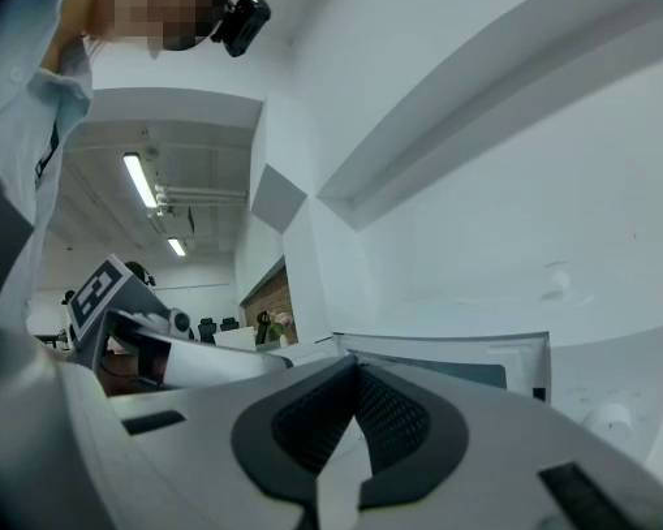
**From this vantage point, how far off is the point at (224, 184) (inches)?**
104.6 inches

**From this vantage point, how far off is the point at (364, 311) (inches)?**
27.1 inches

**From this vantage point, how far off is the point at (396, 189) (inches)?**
22.6 inches

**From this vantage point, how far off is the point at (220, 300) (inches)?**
191.0 inches

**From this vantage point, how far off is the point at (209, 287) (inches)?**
188.5 inches

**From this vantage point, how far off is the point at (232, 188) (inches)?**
108.7 inches

